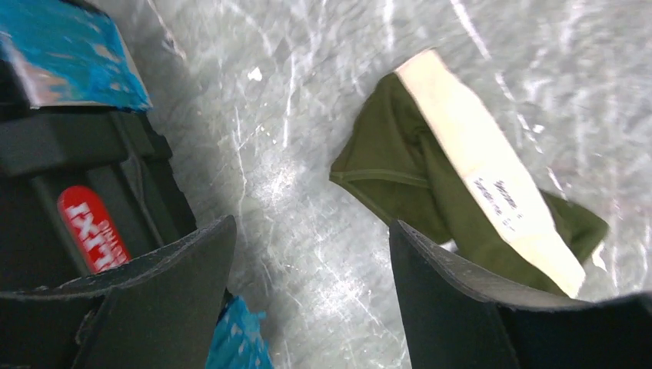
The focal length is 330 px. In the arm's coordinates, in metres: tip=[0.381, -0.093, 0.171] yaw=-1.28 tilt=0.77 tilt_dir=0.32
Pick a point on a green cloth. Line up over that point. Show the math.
Green cloth: at (392, 169)
Going straight down, the gripper lands at: (324, 185)
Offset right in the image: about 0.059 m
Offset up in the image: about 0.017 m
Image right, in the arm's axes = (cos(yaw), sin(yaw)) = (cos(-1.28), sin(-1.28)) = (0.287, -0.958)
Image up, in the arm's axes = (-sin(yaw), cos(yaw)) = (0.958, 0.287)
Move = offset right * image right + offset up * image up = 0.059 * (0.287, -0.958) + 0.017 * (0.958, 0.287) = (0.033, -0.052) m
New position = tip + move = (0.381, -0.093) + (0.033, -0.052) = (0.414, -0.145) m
Distance to move = sqrt(0.033^2 + (-0.052)^2) = 0.062 m
Lined up before the move (within 0.02 m)? 0.062 >= 0.02, so no
